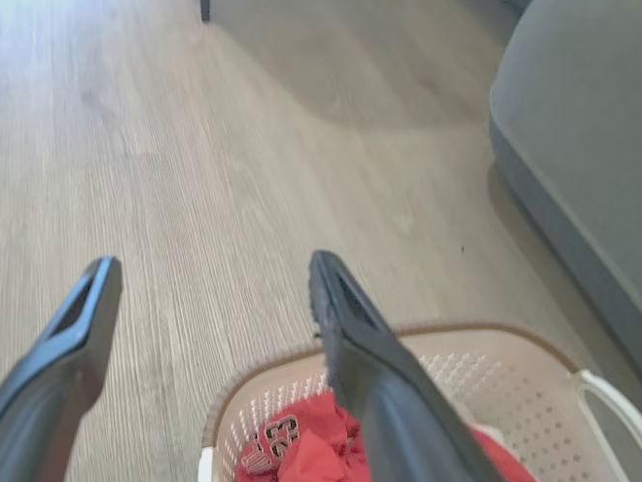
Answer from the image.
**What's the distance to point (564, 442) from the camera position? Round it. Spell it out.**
forty-two centimetres

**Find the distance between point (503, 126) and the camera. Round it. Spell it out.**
fifty-nine centimetres

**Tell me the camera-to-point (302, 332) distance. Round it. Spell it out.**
fifty-six centimetres

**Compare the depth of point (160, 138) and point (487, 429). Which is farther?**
point (160, 138)

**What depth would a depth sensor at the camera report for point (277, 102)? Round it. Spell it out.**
seventy-six centimetres

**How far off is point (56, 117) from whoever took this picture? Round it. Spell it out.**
seventy-one centimetres

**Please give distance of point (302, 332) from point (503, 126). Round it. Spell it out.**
thirty-three centimetres

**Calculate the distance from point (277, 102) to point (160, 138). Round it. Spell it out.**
twenty centimetres

